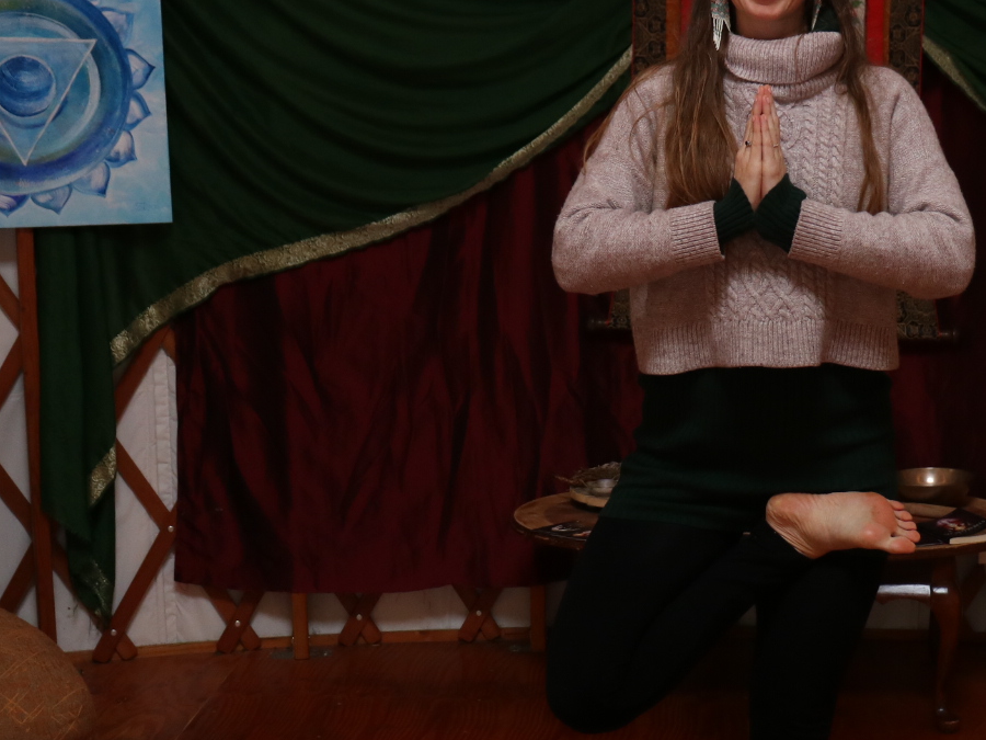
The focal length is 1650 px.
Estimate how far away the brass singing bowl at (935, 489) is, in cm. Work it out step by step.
Edges: (898, 481), (970, 488)
Physical span ≈ 14.5 cm
Apparent span = √((970 − 898)² + (488 − 481)²) = 72 px
Depth = focal length × physical span ÷ apparent span = 1650 × 14.5 ÷ 72 = 332.3 cm
